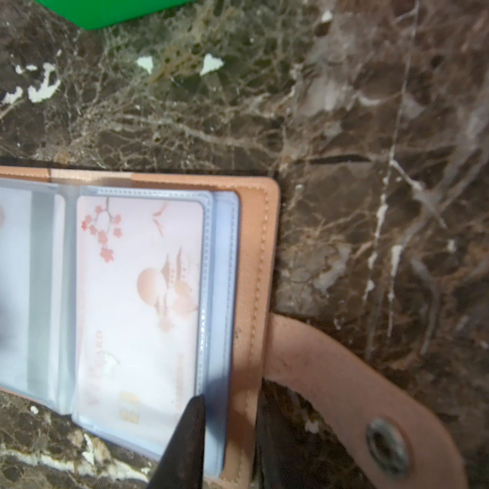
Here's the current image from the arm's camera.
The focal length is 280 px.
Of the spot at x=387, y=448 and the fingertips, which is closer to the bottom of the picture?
the spot at x=387, y=448

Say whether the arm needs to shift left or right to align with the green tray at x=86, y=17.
left

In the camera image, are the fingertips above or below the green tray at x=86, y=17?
below

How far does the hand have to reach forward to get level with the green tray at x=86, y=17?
2.7 in

